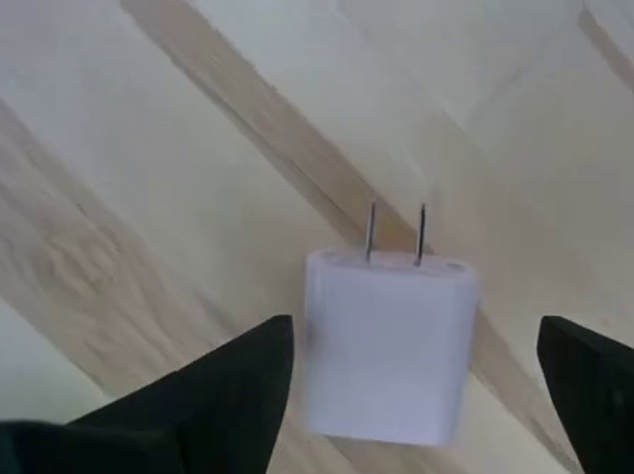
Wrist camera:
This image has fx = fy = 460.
Prompt: Side offset from my fingertips to the white plug adapter at 386,343?
Response: Left: 8 mm.

Prompt: Please report the up or down distance, in the wrist camera image, between the gripper's pointing line and the white plug adapter at 386,343.
Response: Down: 5 mm.

Prompt: what's the forward distance to the white plug adapter at 386,343 from the fingertips along the approach axis
Response: 6 mm.

